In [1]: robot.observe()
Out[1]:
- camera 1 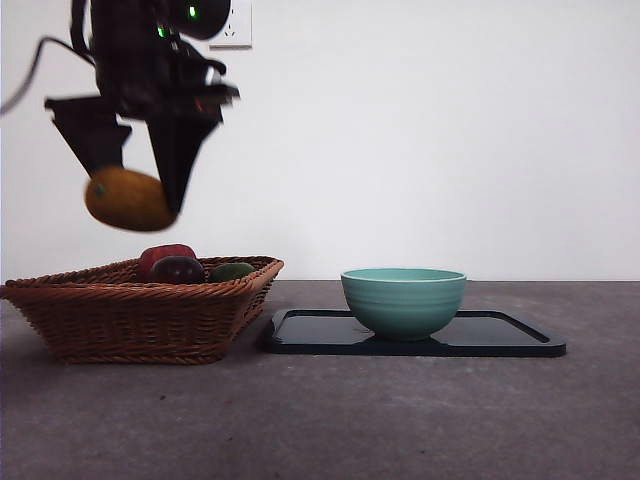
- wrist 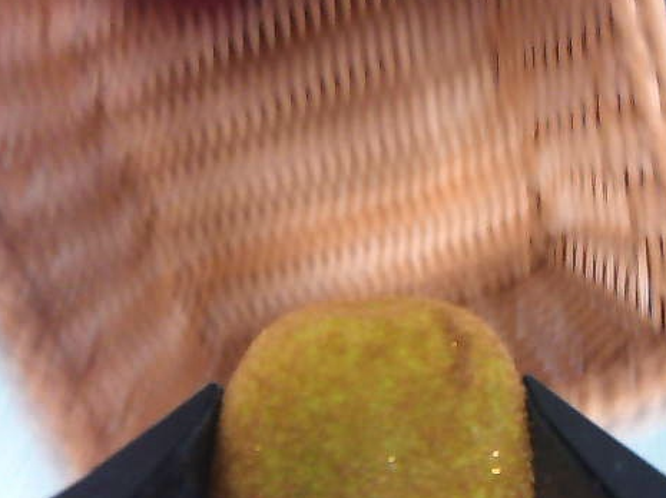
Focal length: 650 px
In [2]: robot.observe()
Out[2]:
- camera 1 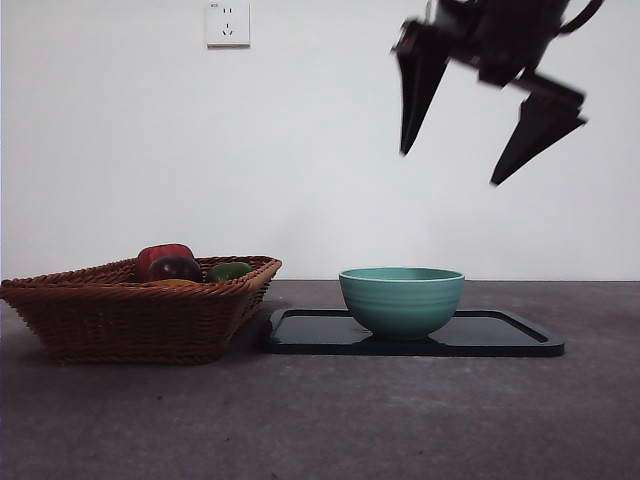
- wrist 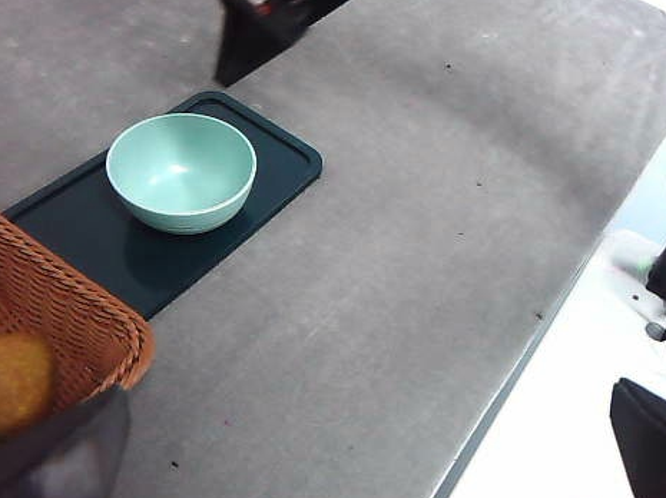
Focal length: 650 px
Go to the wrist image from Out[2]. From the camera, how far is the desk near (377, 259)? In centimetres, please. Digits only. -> 58.5
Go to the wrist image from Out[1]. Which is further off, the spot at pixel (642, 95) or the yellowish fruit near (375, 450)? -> spot at pixel (642, 95)
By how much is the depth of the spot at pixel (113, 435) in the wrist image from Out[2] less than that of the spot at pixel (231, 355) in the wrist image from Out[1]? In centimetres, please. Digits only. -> 13.0
